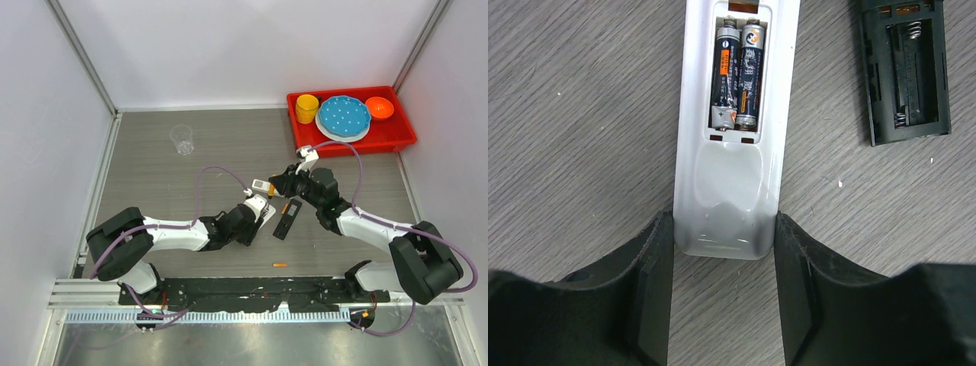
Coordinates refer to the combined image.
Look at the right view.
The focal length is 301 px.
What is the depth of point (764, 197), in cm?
13.4
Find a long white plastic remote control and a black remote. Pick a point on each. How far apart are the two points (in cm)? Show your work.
Long white plastic remote control: pixel (728, 191), depth ≈ 13.3 cm
Black remote: pixel (938, 76), depth ≈ 13.9 cm
Gap across the image ≈ 11.2 cm
Depth gap = 13.9 - 13.3 = 0.6 cm
Distance = √(gap across the image² + depth gap²) = √(11.2² + 0.6²) = 11.2 cm
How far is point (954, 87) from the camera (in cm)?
15.0
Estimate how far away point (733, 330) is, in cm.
16.1
